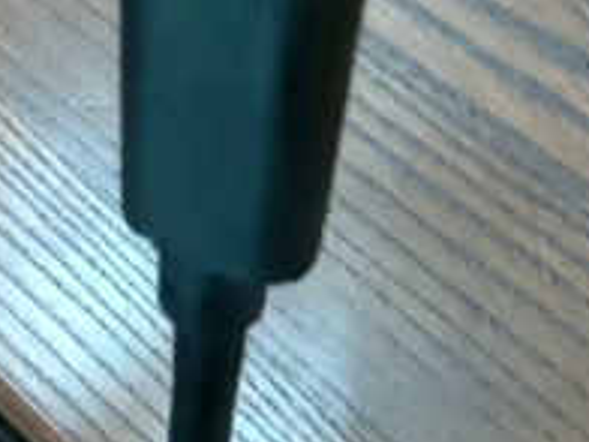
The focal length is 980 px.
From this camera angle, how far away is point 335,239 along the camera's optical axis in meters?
0.27

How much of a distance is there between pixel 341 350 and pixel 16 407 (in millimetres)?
112

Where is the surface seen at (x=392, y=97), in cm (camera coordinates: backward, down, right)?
(-25.2, -3.1, 2.4)

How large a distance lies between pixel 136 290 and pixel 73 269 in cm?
2.1

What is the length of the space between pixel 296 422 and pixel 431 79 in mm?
106

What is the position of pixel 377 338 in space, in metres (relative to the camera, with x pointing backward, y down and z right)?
(-0.272, 0.033, 0.022)

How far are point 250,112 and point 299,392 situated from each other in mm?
220

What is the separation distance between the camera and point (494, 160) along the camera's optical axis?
0.25 metres

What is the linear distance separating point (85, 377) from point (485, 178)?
13.6 cm

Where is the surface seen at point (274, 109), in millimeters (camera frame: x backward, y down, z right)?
(-70, -8, -2)

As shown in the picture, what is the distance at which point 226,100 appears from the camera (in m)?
0.07

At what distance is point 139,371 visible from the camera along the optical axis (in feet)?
0.96

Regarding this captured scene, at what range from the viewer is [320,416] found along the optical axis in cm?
28.3

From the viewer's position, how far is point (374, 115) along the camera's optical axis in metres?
0.25

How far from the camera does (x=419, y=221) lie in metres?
0.26

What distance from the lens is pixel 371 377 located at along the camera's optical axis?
0.902 feet

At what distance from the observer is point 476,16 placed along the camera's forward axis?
0.24 metres

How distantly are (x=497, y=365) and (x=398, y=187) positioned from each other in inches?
2.15
